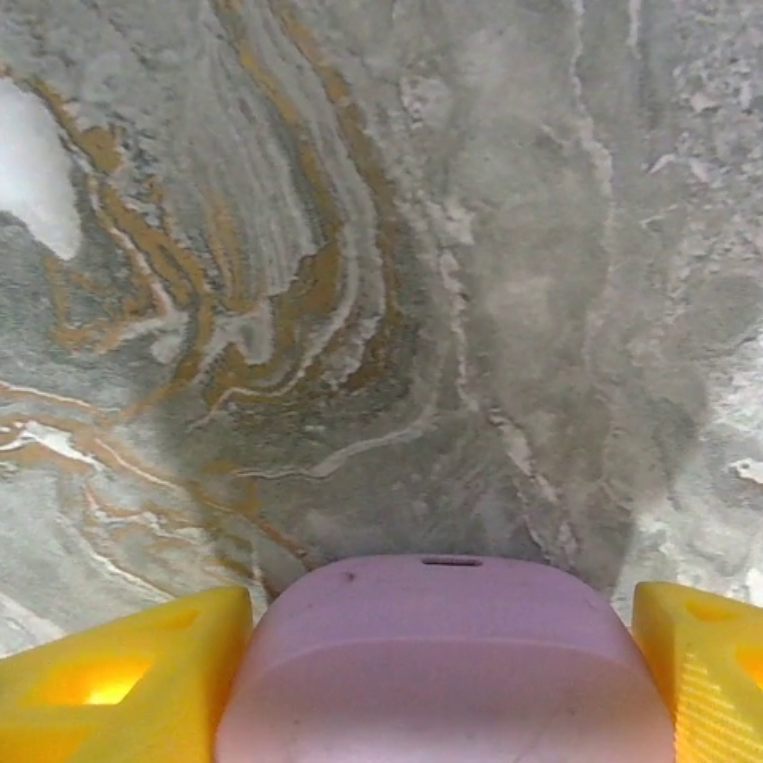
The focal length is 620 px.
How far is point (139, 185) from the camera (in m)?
0.079
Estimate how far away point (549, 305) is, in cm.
8.6
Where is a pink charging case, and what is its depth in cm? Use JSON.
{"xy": [388, 658], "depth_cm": 7.1}
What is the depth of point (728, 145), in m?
0.081
